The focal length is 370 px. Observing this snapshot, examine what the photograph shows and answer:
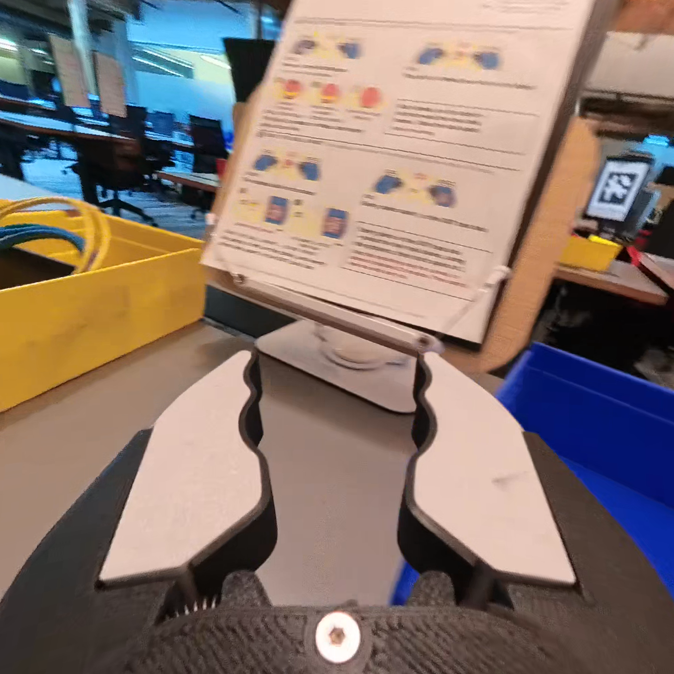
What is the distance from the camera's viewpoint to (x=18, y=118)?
114.01 inches

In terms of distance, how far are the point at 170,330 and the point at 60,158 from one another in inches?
216.21

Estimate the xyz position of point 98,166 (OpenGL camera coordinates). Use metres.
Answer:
(-1.934, 1.341, -3.215)

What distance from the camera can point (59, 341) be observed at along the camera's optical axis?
32.7 cm

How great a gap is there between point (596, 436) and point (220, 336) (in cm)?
44.0

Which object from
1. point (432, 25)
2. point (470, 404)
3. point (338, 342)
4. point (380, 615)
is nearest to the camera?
point (380, 615)

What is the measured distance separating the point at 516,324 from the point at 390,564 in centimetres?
21.5

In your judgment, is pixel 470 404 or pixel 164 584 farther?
pixel 470 404

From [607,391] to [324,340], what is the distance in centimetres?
32.7

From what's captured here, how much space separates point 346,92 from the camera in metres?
0.40

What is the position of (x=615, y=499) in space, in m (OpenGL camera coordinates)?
(0.256, -0.152, -0.326)

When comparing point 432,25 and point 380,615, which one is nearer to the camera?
point 380,615

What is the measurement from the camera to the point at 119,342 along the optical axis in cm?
39.5

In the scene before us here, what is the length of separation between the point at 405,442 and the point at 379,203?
0.23 metres

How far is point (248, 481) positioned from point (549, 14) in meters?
0.47

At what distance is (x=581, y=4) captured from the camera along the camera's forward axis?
35.4 centimetres

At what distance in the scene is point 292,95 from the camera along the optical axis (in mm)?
413

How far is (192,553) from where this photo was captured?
6.0 centimetres

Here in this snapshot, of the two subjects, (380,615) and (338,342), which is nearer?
(380,615)

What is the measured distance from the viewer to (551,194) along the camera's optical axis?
0.33 meters

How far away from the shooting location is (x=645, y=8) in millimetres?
5145

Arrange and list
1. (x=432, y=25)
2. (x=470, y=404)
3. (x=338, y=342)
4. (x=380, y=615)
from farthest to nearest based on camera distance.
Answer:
(x=338, y=342) → (x=432, y=25) → (x=470, y=404) → (x=380, y=615)

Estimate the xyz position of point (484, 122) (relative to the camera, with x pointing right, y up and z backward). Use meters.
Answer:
(0.130, 0.184, -0.353)
